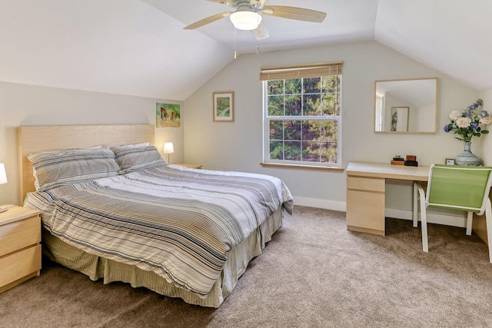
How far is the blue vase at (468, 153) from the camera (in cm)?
323.4
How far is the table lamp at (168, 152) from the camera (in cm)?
455.1
